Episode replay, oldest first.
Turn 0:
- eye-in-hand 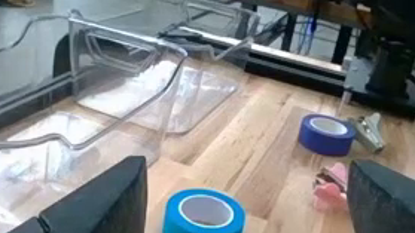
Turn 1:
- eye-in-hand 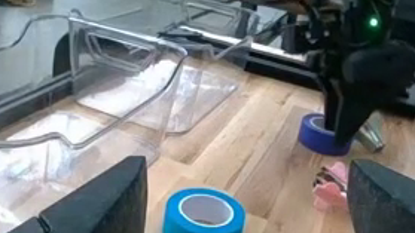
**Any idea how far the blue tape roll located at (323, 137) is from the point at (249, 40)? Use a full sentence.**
From the blue tape roll located at (323, 137) to the point at (249, 40) it is 301 mm.

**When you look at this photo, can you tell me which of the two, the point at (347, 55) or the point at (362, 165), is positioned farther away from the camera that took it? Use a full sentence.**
Ranking the point at (347, 55) and the point at (362, 165) by depth, the farther comes out as the point at (347, 55).

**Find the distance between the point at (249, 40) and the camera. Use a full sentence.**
The point at (249, 40) has a depth from the camera of 802 mm.

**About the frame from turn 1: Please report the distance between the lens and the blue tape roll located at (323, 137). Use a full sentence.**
The photo places the blue tape roll located at (323, 137) at a depth of 548 mm.

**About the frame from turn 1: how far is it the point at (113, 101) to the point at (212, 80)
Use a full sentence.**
The vector from the point at (113, 101) to the point at (212, 80) has a length of 175 mm.

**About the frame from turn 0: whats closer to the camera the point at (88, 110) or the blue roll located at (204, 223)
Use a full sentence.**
Weighing the point at (88, 110) against the blue roll located at (204, 223) for camera distance, the nearer is the blue roll located at (204, 223).

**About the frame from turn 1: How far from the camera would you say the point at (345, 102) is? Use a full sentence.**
The point at (345, 102) appears at a camera distance of 504 mm.

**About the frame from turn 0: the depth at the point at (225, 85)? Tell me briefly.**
The depth of the point at (225, 85) is 707 mm.

